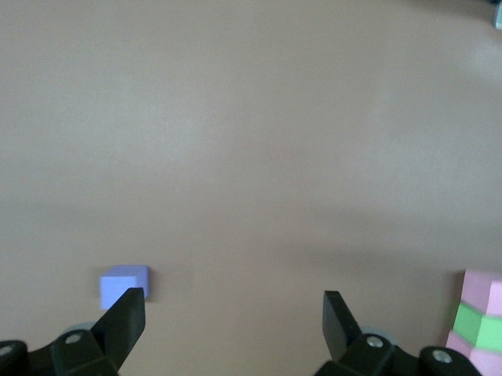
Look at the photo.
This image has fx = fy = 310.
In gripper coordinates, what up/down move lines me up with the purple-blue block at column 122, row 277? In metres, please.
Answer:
0.117 down
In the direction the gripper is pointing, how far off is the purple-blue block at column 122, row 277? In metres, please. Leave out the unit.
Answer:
0.346
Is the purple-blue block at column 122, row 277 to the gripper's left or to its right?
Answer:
left
